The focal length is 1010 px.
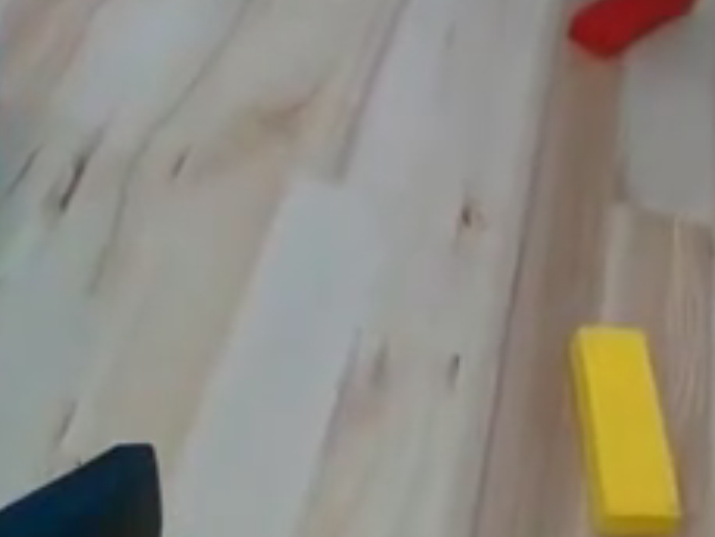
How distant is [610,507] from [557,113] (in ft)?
0.675

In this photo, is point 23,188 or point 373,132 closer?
point 23,188

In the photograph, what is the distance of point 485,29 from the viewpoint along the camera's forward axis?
49.6cm

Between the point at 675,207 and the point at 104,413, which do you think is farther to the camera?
the point at 675,207

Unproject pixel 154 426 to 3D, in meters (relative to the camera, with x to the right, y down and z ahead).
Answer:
(-0.067, 0.052, 0.332)

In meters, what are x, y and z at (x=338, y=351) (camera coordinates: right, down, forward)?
(-0.007, 0.030, 0.360)

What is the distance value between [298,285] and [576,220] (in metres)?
0.122

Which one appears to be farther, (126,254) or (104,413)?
(126,254)

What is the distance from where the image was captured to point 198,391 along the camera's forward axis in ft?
1.124

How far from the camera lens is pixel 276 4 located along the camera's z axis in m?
0.490

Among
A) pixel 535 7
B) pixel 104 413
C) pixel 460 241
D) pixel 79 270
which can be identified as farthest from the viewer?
pixel 535 7

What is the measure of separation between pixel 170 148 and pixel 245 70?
6.1 cm

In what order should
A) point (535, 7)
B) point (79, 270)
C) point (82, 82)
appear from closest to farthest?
point (79, 270)
point (82, 82)
point (535, 7)

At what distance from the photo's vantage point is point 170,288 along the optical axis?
37.0cm

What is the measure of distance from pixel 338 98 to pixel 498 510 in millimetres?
205

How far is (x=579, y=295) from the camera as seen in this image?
39.1 centimetres

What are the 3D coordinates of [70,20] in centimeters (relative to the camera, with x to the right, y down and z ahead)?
(-13.0, -11.2, 46.4)

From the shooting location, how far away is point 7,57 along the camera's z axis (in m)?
0.442

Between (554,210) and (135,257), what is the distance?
170mm

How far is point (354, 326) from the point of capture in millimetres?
368

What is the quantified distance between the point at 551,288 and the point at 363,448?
0.344 ft

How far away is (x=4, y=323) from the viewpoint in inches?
13.85

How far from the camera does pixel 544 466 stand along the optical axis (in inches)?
13.33
